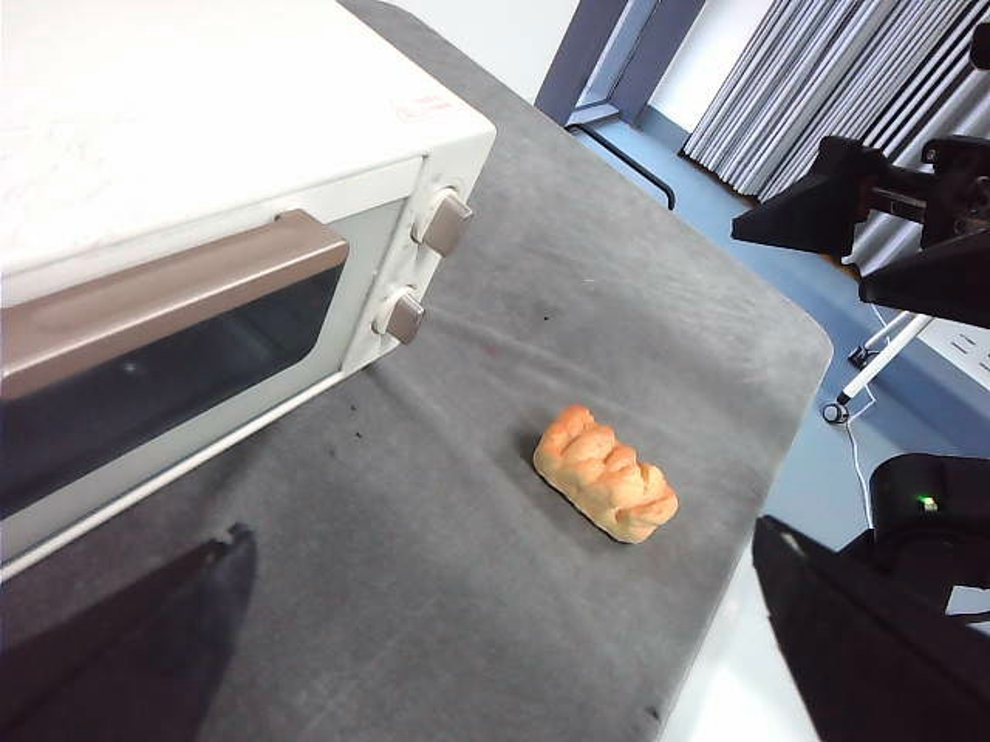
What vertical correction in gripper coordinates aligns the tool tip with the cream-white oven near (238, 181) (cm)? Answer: Move the gripper 4.6 cm up.
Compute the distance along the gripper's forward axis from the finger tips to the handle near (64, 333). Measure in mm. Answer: 84 mm forward.
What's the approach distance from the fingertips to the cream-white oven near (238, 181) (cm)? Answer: Estimated 16.0 cm.
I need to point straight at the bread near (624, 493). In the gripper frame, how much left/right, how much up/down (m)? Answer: It's 0.078 m to the right and 0.173 m down.
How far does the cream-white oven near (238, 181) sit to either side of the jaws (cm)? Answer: Maybe 9.8 cm to the left.
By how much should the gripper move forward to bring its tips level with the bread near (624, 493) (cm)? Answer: 31.2 cm along the approach axis.
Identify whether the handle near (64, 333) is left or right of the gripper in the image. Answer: I'm going with left.
